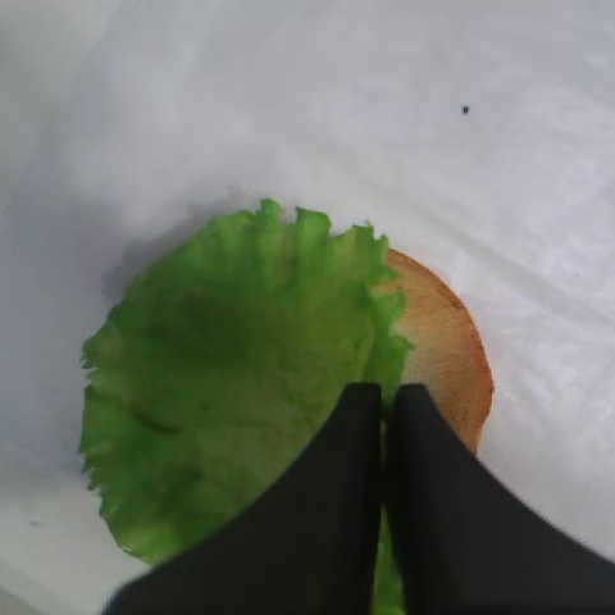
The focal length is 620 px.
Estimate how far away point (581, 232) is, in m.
0.176
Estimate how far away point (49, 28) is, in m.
0.176
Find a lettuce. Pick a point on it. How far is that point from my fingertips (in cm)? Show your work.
Where the fingertips would meet: pixel (389, 416), depth: about 12.2 cm
Lettuce: pixel (223, 386), depth: about 16.3 cm
Ahead = object depth - fingertip depth = 16.3 - 12.2 = 4.1 cm
Right of the fingertips: about -4.3 cm
Down from the fingertips: about 0.0 cm
Straight-line distance = sqrt(ahead^2 + right^2 + down^2) = sqrt(4.1^2 + (-4.3)^2 + 0.0^2) = 5.9 cm
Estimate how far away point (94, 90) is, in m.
0.178
